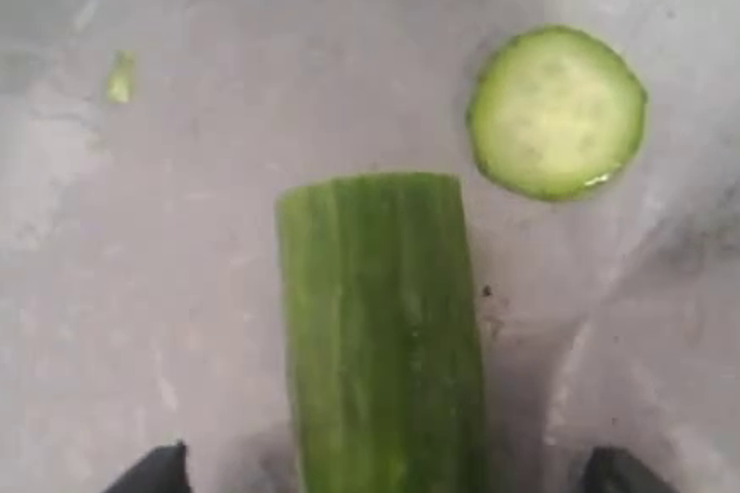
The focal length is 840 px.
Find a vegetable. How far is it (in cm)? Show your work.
Location: (386, 364)
Edge pixels: (300, 463), (484, 449)
Apparent span = sqrt((484 - 300)^2 + (463 - 449)^2) = 185 px
Real span: about 2.5 cm
Distance from the camera = focal length * real span / apparent span = 840 * 2.5 / 185 = 11.4 cm
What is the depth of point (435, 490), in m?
0.11
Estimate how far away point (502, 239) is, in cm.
13.3
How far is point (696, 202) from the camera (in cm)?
13.3
